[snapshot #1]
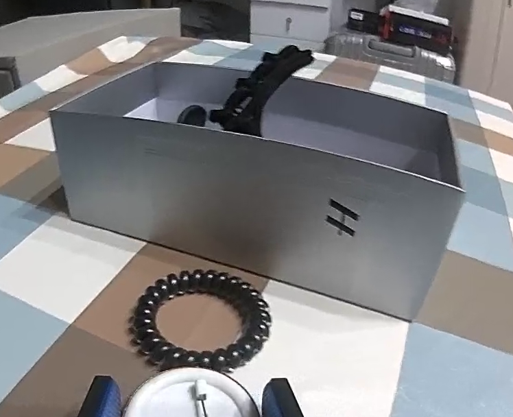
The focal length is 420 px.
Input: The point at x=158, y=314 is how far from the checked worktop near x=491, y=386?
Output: Close to 0.140 metres.
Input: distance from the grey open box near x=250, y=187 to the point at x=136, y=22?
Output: approx 0.535 metres
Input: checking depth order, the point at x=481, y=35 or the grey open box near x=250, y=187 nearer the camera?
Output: The nearer one is the grey open box near x=250, y=187.
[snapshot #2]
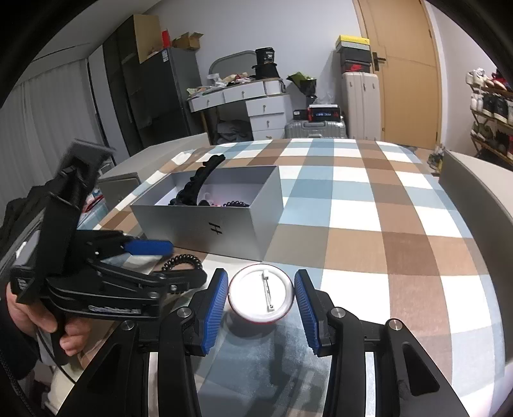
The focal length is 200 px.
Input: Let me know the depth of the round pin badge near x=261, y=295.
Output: About 0.117 metres from the camera.
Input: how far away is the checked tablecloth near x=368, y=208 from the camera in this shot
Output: About 0.235 metres from the camera.
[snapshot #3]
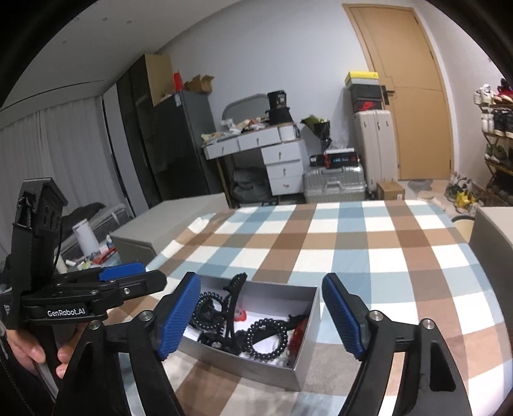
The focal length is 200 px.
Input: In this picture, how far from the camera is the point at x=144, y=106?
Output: The point at x=144, y=106 sits about 1.872 metres away.
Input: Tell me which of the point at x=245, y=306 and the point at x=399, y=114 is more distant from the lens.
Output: the point at x=399, y=114
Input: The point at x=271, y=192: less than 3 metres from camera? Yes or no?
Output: Yes.
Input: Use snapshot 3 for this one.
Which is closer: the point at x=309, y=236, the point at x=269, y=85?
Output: Going with the point at x=309, y=236.
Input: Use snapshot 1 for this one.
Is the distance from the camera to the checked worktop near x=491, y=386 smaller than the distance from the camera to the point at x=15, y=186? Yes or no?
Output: Yes.
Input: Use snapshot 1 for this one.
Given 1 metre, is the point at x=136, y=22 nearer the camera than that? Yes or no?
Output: Yes.
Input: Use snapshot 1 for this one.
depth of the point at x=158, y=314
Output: Roughly 0.163 metres from the viewpoint.
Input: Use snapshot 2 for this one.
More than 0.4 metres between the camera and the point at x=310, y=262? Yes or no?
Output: No.
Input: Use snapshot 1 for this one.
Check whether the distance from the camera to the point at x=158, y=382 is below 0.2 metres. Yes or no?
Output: Yes.
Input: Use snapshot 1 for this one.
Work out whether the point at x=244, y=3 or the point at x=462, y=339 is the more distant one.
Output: I think the point at x=244, y=3.
